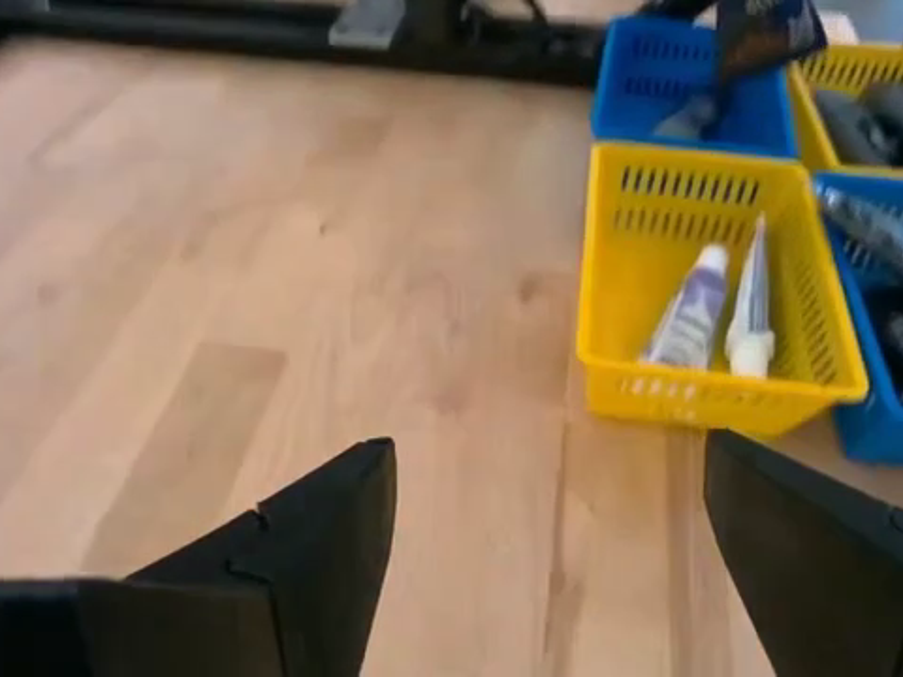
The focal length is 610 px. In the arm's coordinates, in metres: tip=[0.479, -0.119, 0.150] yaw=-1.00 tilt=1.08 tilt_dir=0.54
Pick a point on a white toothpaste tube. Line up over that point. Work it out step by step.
White toothpaste tube: pixel (751, 337)
Spot straight below the gripper: (495, 669)
Offset right in the picture: about 0.120 m
Offset up in the picture: about 0.137 m
Picture right, in the arm's axes = (cos(yaw), sin(yaw)) = (cos(-1.00), sin(-1.00)) = (0.540, -0.841)
Picture up, in the arm's axes = (-sin(yaw), cos(yaw)) = (0.841, 0.540)
Move = offset right * picture right + offset up * picture up = 0.120 * (0.540, -0.841) + 0.137 * (0.841, 0.540) = (0.180, -0.027) m
Target = tip + move = (0.479, -0.119) + (0.180, -0.027) = (0.659, -0.146) m
Length of the move = sqrt(0.180^2 + (-0.027)^2) = 0.182 m
Lined up already (within 0.02 m)? 0.182 >= 0.02, so no
